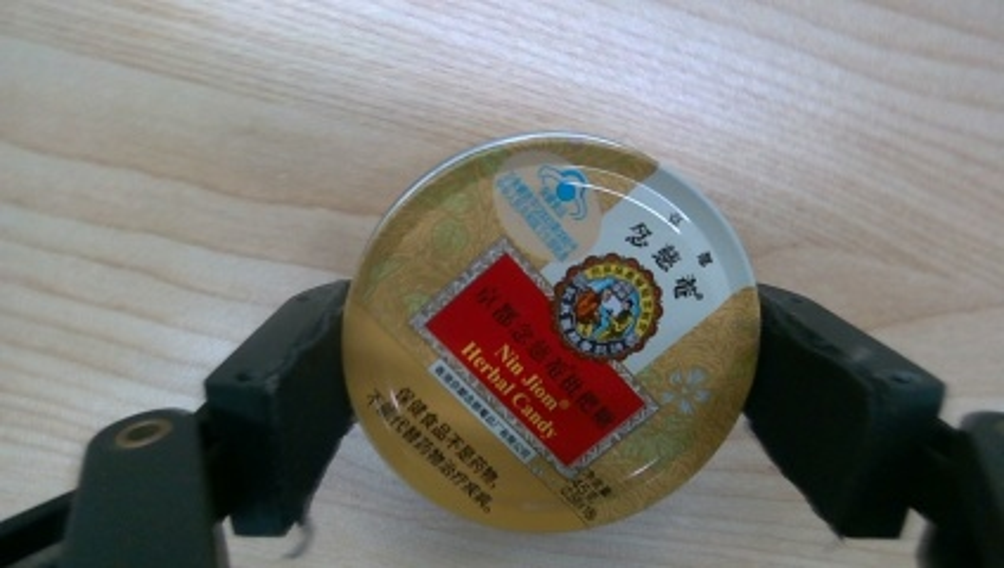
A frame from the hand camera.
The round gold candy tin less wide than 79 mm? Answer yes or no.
Yes

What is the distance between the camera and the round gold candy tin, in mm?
71 mm

